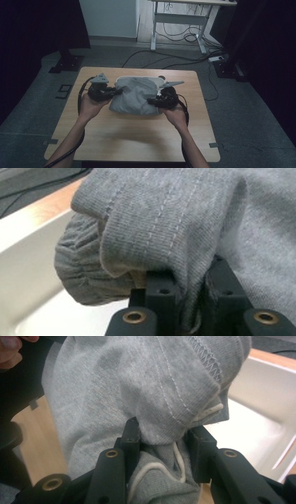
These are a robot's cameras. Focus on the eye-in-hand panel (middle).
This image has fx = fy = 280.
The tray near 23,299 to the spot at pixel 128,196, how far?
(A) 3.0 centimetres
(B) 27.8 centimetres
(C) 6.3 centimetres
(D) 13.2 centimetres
B
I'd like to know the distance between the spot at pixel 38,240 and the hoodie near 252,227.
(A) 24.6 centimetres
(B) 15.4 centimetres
A
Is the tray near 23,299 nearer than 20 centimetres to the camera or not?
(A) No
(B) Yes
A
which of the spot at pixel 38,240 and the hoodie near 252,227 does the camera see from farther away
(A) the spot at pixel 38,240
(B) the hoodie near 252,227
A
